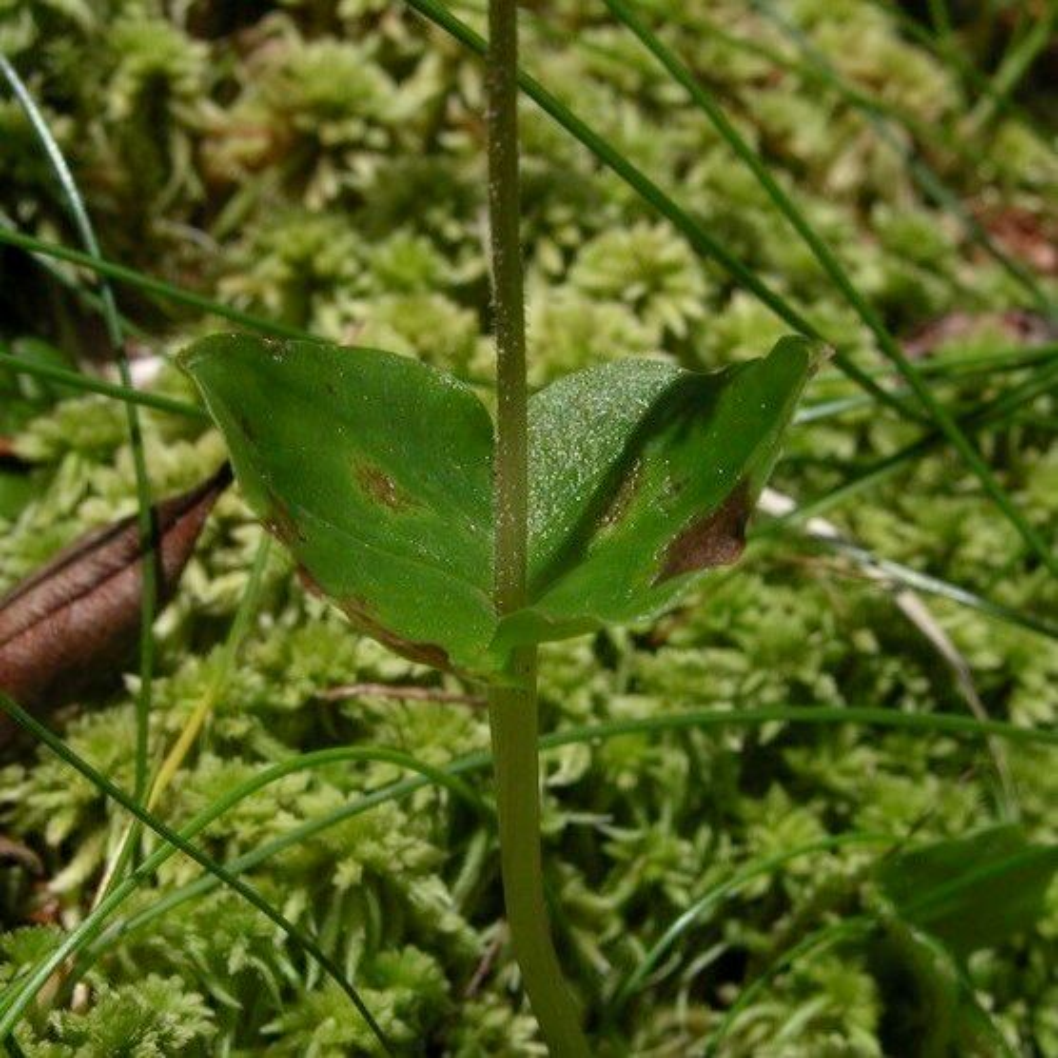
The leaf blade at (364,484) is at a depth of 15.9 centimetres.
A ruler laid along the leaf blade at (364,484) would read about 2.8 centimetres.
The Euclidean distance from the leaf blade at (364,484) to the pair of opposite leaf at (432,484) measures 0.7 centimetres.
